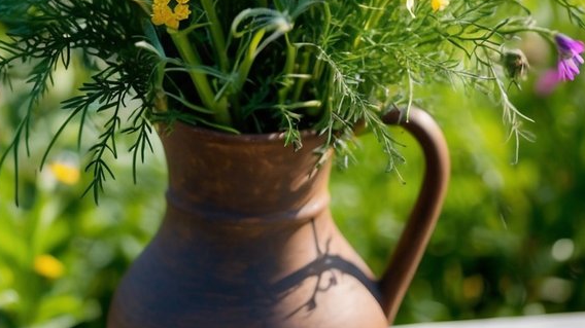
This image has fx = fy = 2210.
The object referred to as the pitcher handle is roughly 0.4 ft long.
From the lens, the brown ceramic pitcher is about 3.8 ft away.
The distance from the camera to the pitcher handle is 4.1 ft.
